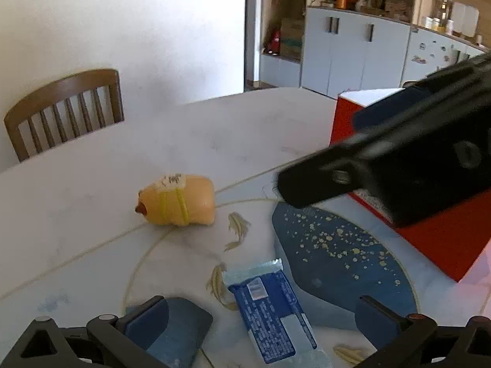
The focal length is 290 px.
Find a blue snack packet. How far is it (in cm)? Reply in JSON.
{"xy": [275, 316], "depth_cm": 19.9}
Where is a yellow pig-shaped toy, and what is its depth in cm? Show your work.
Location: (177, 201)
Endpoints: (175, 174), (175, 226)
Size in the image = 226 - 174 = 52 px
Physical size ≈ 4.9 cm
Depth = focal length · physical size / size in the image = 290 · 4.9 / 52 = 27.3 cm
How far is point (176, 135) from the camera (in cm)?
42.9
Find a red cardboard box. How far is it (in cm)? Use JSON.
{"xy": [457, 238], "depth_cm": 22.5}
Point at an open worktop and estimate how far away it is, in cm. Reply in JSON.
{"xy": [70, 210], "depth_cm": 29.3}
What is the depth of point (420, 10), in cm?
135.2
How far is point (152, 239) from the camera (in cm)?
26.8
